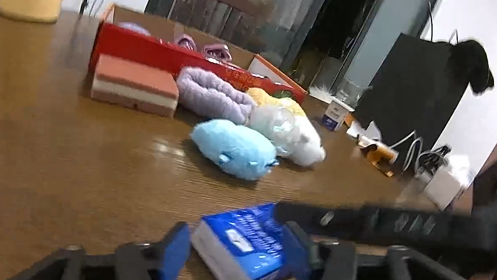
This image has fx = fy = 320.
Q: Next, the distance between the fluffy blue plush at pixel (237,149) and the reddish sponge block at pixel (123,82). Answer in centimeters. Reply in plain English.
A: A string stretched from the fluffy blue plush at pixel (237,149) to the reddish sponge block at pixel (123,82) would measure 14.6 cm.
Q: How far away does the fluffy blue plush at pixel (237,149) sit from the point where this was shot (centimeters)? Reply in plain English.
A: The estimated depth of the fluffy blue plush at pixel (237,149) from the camera is 29.5 cm.
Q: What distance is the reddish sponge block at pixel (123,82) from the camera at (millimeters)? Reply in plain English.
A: The distance between the lens and the reddish sponge block at pixel (123,82) is 320 mm.
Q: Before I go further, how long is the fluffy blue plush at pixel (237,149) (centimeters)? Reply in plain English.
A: Physically, the fluffy blue plush at pixel (237,149) is about 8.6 cm in length.
